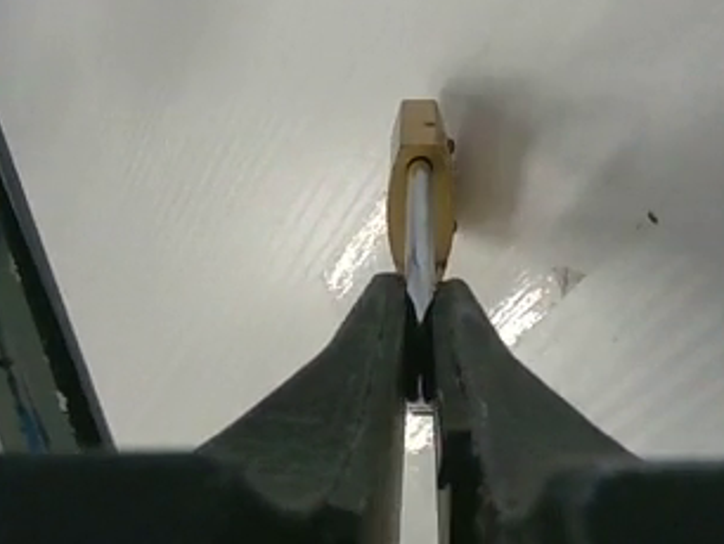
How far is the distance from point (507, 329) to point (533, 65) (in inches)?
2.15

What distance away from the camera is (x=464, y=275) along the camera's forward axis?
19.8cm

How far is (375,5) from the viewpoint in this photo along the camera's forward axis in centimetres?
20.5

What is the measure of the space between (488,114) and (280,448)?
0.115m

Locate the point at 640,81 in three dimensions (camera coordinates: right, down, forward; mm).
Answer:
(47, -32, 151)

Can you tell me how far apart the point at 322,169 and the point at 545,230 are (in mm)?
76

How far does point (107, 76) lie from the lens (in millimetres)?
340

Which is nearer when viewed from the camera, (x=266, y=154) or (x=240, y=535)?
(x=240, y=535)

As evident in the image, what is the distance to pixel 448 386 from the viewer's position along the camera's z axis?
3.91 inches

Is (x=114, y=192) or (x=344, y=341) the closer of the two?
(x=344, y=341)

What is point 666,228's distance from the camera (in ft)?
0.502

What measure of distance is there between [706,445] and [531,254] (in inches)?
1.89

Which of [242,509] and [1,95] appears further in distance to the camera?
[1,95]

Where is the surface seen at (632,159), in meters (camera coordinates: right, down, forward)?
(0.047, -0.019, 0.156)

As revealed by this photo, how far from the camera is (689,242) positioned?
150mm

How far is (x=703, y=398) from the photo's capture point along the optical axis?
154 millimetres

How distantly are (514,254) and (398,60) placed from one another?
0.170 feet

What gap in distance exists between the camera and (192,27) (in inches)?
10.95

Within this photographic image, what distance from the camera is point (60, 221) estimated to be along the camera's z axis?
414mm

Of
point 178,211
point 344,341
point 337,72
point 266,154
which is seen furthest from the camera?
point 178,211

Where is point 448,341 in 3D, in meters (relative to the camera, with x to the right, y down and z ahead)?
(0.010, 0.008, 0.112)

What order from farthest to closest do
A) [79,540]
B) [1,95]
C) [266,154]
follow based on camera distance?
1. [1,95]
2. [266,154]
3. [79,540]

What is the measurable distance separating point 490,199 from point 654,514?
156 mm
